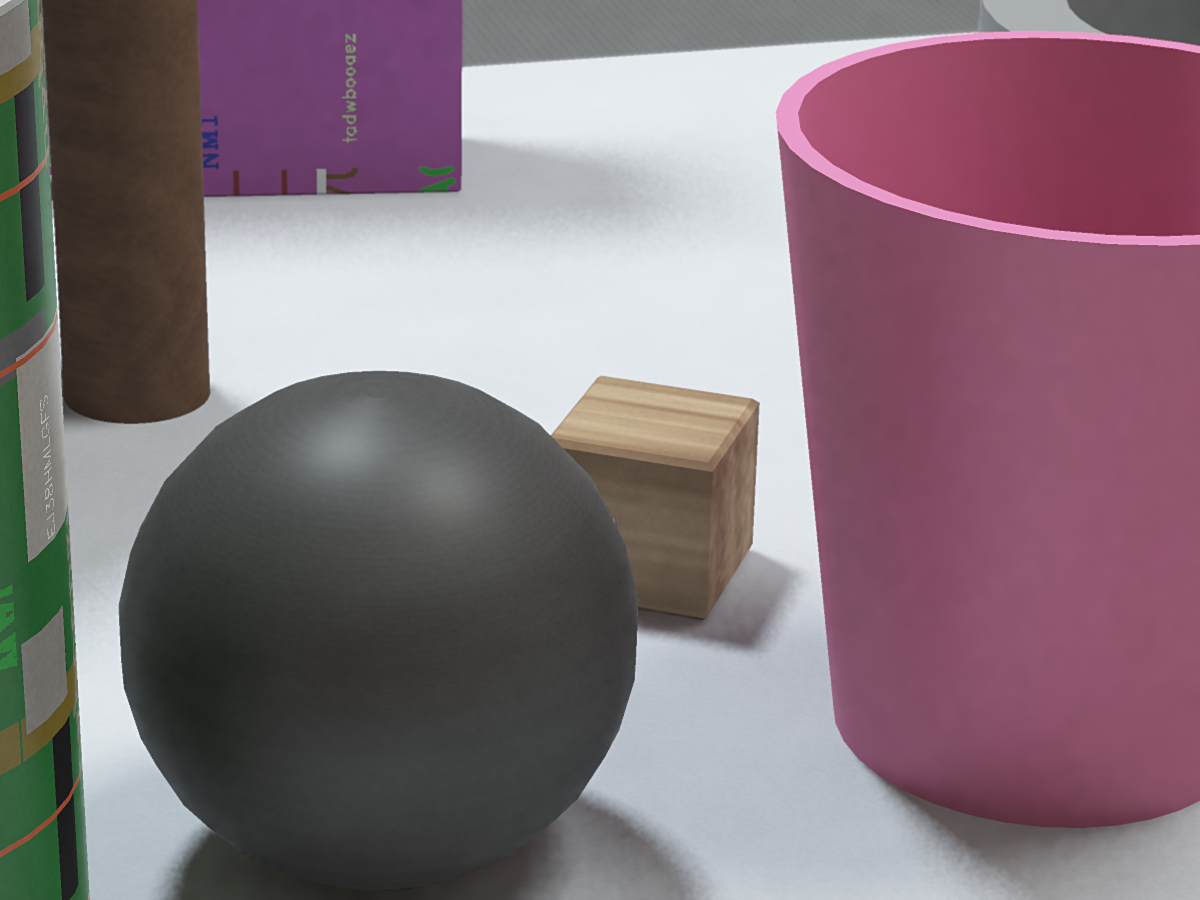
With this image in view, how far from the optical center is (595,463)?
0.471 metres

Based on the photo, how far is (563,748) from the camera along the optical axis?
1.259ft

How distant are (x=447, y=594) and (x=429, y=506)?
0.011 metres

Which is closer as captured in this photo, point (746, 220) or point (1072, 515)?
point (1072, 515)

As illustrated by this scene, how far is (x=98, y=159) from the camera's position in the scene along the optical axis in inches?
20.34

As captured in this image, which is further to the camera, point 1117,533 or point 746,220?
point 746,220

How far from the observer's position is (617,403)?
1.589 ft

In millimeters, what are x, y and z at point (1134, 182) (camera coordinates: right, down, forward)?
(78, -39, 453)

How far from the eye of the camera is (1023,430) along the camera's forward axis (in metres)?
0.393

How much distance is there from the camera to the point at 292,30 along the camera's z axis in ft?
2.043

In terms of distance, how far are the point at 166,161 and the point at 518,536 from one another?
16.5 centimetres

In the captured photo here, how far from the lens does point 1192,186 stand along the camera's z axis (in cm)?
44.9

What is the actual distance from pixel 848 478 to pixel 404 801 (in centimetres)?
8.0

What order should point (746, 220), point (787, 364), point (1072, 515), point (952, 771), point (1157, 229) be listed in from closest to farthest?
1. point (1072, 515)
2. point (952, 771)
3. point (1157, 229)
4. point (787, 364)
5. point (746, 220)

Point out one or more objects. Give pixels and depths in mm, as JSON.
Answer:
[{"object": "cup", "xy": [1006, 414], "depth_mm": 392}, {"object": "cube", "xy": [671, 483], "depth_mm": 468}]

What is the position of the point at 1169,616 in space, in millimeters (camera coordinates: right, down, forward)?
(74, 22, 408)

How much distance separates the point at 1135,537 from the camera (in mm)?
400

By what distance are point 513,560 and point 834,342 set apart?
0.192ft
